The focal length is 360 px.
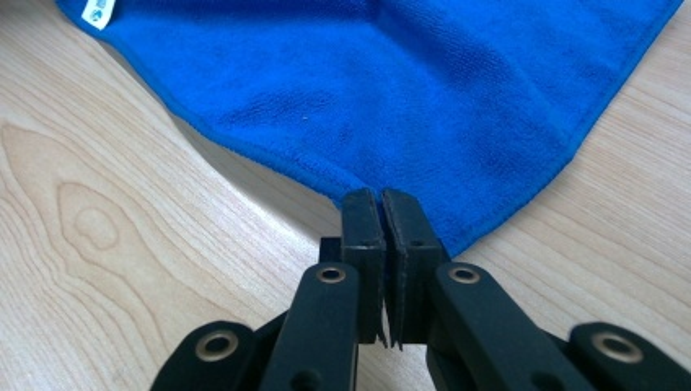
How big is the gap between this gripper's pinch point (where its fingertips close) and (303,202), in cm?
4.2

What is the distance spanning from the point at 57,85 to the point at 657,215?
291 mm

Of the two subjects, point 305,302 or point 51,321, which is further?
point 51,321

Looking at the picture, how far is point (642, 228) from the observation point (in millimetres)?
136

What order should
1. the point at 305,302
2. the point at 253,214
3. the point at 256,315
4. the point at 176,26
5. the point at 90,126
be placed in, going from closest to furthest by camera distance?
the point at 305,302, the point at 256,315, the point at 253,214, the point at 90,126, the point at 176,26

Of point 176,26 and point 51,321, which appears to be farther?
point 176,26

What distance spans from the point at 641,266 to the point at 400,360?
0.313ft

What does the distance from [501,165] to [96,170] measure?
0.175 m

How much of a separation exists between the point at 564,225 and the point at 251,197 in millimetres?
126

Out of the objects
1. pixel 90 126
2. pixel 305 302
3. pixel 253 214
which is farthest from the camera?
pixel 90 126

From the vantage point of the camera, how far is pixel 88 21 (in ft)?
0.695

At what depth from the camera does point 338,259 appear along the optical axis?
0.277 ft

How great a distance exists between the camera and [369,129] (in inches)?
6.30

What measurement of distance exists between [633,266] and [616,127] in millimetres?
70

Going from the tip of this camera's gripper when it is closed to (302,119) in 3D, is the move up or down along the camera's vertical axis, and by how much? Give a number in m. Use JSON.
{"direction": "up", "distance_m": 0.041}

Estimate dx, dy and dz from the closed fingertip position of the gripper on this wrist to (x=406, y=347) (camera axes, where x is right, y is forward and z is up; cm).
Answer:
(1.2, 0.4, -4.4)

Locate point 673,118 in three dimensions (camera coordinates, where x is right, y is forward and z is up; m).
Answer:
(0.154, 0.165, 0.036)

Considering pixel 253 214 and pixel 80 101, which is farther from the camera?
pixel 80 101

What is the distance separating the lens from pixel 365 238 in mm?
79

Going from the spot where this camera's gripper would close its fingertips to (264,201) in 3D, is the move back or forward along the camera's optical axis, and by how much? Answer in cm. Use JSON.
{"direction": "forward", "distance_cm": 3.5}

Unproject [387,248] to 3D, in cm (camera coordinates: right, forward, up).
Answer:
(1.0, 8.6, -1.3)

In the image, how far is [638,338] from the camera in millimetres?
55

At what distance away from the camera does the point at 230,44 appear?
0.638 ft

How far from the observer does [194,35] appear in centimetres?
20.1

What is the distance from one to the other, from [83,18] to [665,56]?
332 millimetres

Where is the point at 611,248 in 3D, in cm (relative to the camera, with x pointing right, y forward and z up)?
(10.1, 13.2, -2.0)

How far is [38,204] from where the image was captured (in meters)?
0.149
